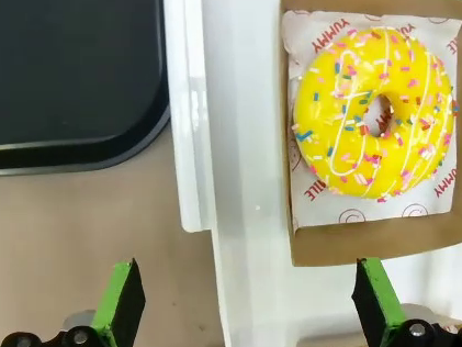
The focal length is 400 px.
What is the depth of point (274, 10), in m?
0.213
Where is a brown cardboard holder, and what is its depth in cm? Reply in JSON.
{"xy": [337, 244], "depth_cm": 22.2}
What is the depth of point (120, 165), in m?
0.222
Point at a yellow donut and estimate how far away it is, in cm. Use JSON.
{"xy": [374, 63], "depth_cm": 18.9}
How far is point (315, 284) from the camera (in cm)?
24.5
